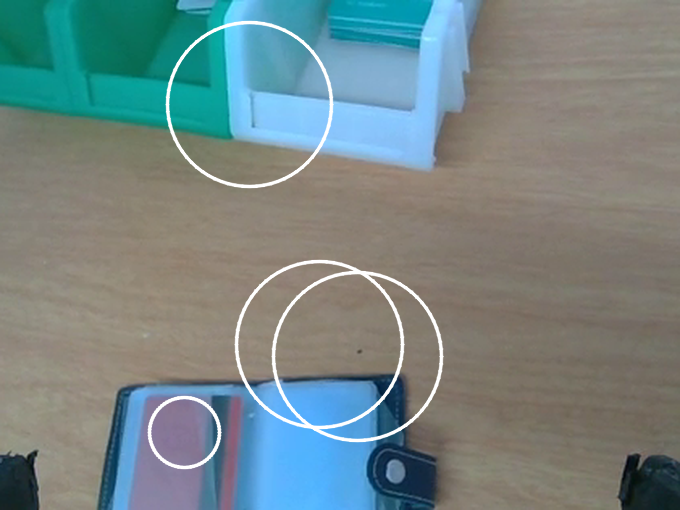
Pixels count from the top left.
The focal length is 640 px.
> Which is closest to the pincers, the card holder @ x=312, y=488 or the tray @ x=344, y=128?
The card holder
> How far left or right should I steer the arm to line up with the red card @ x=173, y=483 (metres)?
0.076 m to the left
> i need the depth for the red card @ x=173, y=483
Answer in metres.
Approximately 0.310 m
